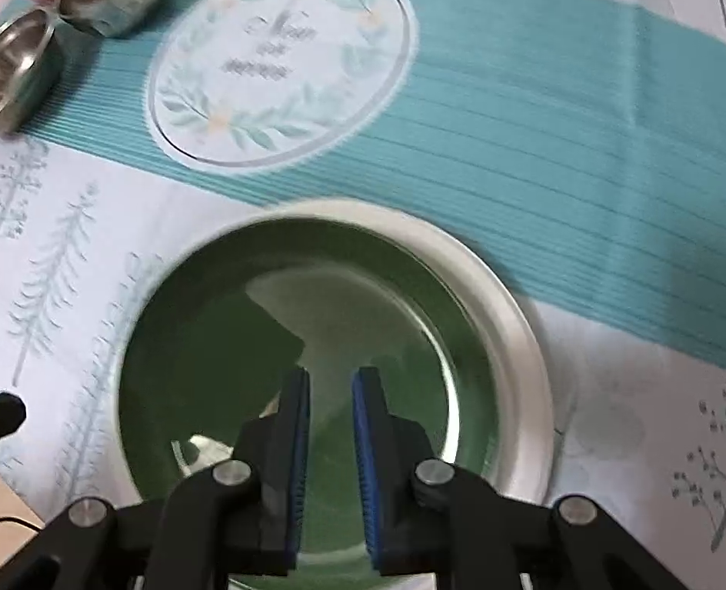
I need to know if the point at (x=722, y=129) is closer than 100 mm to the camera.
no
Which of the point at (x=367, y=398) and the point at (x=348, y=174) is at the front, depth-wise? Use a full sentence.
Weighing the point at (x=367, y=398) against the point at (x=348, y=174) for camera distance, the nearer is the point at (x=367, y=398).
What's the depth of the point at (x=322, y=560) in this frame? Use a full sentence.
From the lens, the point at (x=322, y=560) is about 192 mm away.
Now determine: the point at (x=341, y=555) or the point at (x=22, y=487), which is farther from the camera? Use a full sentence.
Between the point at (x=22, y=487) and the point at (x=341, y=555), the one that lies farther from the camera is the point at (x=22, y=487).
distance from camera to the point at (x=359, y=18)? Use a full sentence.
The distance from the camera to the point at (x=359, y=18) comes out to 279 mm.
